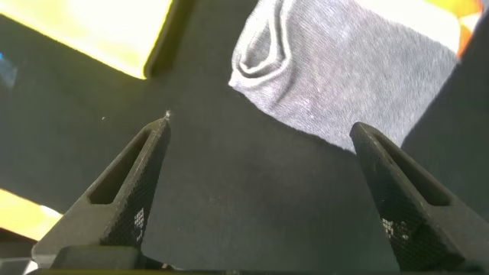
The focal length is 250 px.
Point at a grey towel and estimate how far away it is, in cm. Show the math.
Location: (337, 68)
Edges: (245, 25), (423, 113)
Span in pixels = √((423 − 245)² + (113 − 25)²) = 199 px
Actual span ≈ 15.8 cm
Distance = focal length × actual span ÷ span in pixels = 250 × 15.8 ÷ 199 = 19.8 cm
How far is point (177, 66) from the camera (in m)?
0.247
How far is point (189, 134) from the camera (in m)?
0.263
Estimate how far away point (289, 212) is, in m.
0.276
